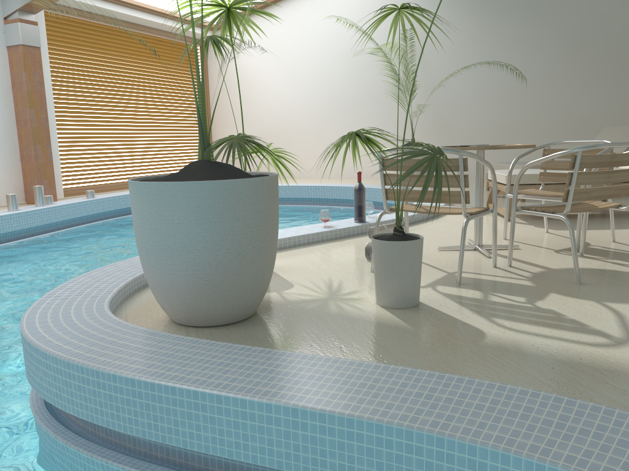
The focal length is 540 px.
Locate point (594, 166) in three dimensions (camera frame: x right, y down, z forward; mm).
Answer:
(1490, -368, 2900)

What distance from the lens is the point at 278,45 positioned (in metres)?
11.2

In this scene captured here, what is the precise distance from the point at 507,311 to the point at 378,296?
0.59 m

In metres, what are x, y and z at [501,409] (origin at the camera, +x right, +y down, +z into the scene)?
(0.49, 0.46, 1.42)

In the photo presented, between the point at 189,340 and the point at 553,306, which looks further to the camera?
the point at 553,306

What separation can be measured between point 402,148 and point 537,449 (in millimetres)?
1329

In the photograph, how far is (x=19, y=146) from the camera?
25.5 ft

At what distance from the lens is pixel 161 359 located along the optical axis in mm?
1827

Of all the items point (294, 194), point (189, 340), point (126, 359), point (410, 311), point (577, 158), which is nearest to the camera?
point (126, 359)

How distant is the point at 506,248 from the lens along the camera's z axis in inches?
152

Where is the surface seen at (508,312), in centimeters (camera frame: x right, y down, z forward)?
(87, 35, 245)

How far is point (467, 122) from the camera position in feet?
32.4

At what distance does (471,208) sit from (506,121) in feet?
23.0

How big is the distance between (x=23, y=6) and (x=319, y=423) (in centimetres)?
787

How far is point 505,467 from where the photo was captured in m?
1.25

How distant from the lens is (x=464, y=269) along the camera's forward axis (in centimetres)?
327

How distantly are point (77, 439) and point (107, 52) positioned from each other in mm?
9162

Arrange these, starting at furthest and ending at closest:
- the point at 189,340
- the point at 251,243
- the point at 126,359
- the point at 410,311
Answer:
the point at 410,311
the point at 251,243
the point at 189,340
the point at 126,359

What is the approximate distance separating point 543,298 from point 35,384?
2.26 meters

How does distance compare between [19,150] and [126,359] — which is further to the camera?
[19,150]

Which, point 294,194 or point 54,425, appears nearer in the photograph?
point 54,425

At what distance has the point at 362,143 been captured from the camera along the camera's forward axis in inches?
112

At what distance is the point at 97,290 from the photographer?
8.95 feet
